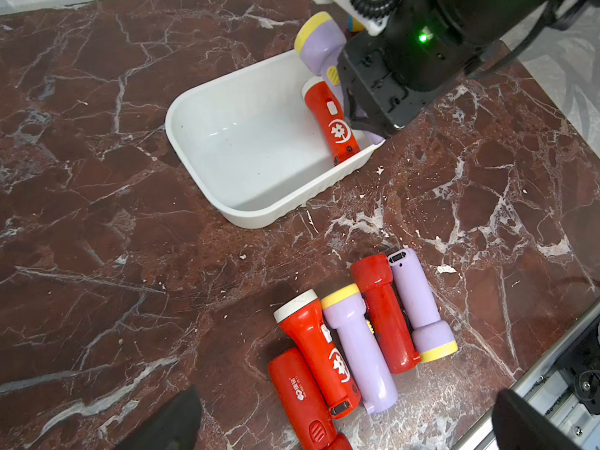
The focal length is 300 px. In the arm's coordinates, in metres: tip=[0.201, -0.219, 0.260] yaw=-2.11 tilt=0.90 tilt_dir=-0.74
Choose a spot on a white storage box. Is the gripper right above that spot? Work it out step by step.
White storage box: pixel (242, 152)
Going straight down, the gripper lands at: (291, 384)
Gap right in the image ≈ -0.077 m
Gap up in the image ≈ 0.258 m
Image right, in the arm's axes = (cos(yaw), sin(yaw)) = (cos(-2.11), sin(-2.11)) = (-0.513, -0.858)
Image up, in the arm's axes = (-sin(yaw), cos(yaw)) = (0.858, -0.513)
Move = gap right × image right + gap up × image up = -0.077 × (-0.513, -0.858) + 0.258 × (0.858, -0.513) = (0.261, -0.066) m
Target = tip + move = (0.201, -0.219) + (0.261, -0.066) = (0.462, -0.285) m
Length of the move = √(0.261² + (-0.066)²) = 0.269 m
Lined up (within 0.02 m)? 0.269 ≥ 0.02, so no
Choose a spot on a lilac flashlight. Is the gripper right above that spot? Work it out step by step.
Lilac flashlight: pixel (321, 43)
Going straight down, the gripper lands at: (291, 384)
Gap right in the image ≈ 0.001 m
Gap up in the image ≈ 0.278 m
Image right, in the arm's axes = (cos(yaw), sin(yaw)) = (cos(-2.11), sin(-2.11)) = (-0.513, -0.858)
Image up, in the arm's axes = (-sin(yaw), cos(yaw)) = (0.858, -0.513)
Move = gap right × image right + gap up × image up = 0.001 × (-0.513, -0.858) + 0.278 × (0.858, -0.513) = (0.238, -0.143) m
Target = tip + move = (0.201, -0.219) + (0.238, -0.143) = (0.439, -0.362) m
Length of the move = √(0.238² + (-0.143)²) = 0.278 m
Lined up (within 0.02 m)? 0.278 ≥ 0.02, so no
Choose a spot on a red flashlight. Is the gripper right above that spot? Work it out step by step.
Red flashlight: pixel (334, 121)
Going straight down, the gripper lands at: (291, 384)
Gap right in the image ≈ 0.037 m
Gap up in the image ≈ 0.297 m
Image right, in the arm's axes = (cos(yaw), sin(yaw)) = (cos(-2.11), sin(-2.11)) = (-0.513, -0.858)
Image up, in the arm's axes = (-sin(yaw), cos(yaw)) = (0.858, -0.513)
Move = gap right × image right + gap up × image up = 0.037 × (-0.513, -0.858) + 0.297 × (0.858, -0.513) = (0.236, -0.184) m
Target = tip + move = (0.201, -0.219) + (0.236, -0.184) = (0.437, -0.403) m
Length of the move = √(0.236² + (-0.184)²) = 0.299 m
Lined up (within 0.02 m)? 0.299 ≥ 0.02, so no
